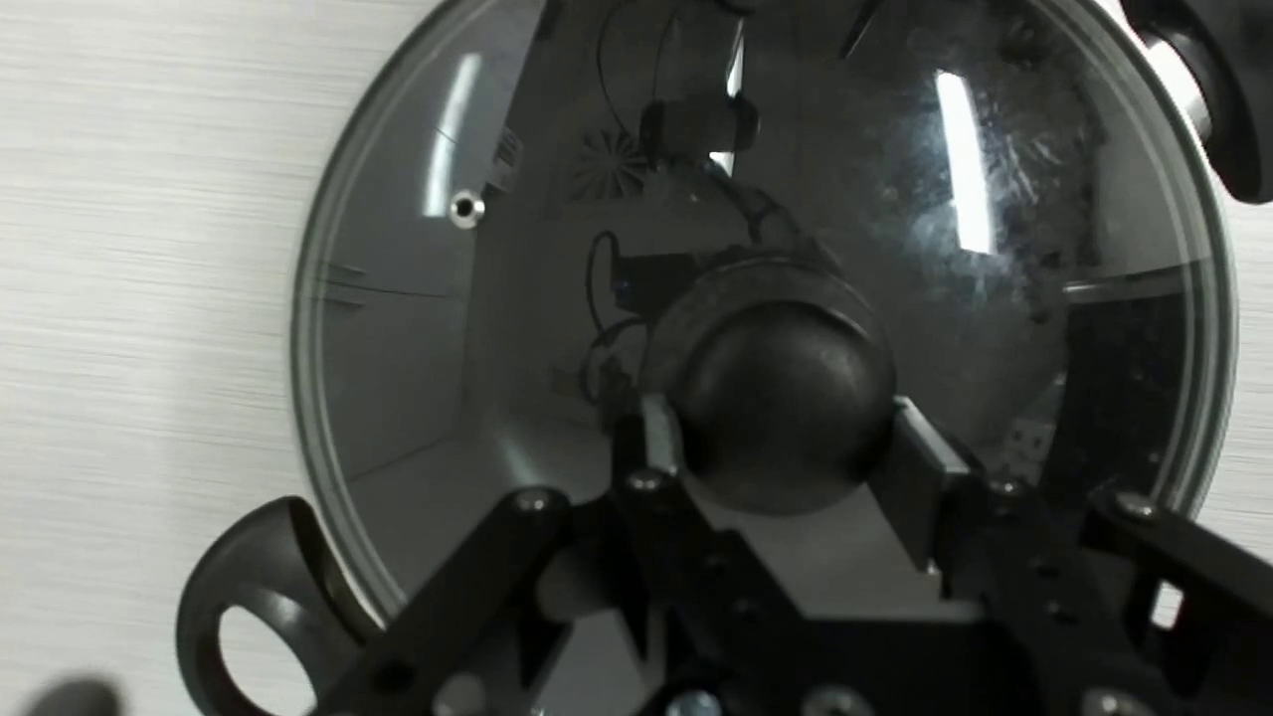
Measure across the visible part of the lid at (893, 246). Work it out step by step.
Actual span ~ 26.1 cm
Edges: (295, 323), (1217, 205)
Span in pixels = sqrt((1217 - 295)**2 + (323 - 205)**2) = 930 px
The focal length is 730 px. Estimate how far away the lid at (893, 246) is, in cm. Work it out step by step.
Depth = focal length * actual span / span in pixels = 730 * 26.1 / 930 = 20.5 cm
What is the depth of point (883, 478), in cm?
16.0
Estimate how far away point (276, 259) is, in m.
0.317
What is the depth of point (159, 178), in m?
0.315
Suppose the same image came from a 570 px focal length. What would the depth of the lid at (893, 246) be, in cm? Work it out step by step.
Depth = focal length * actual span / span in pixels = 570 * 26.1 / 930 = 16.0 cm
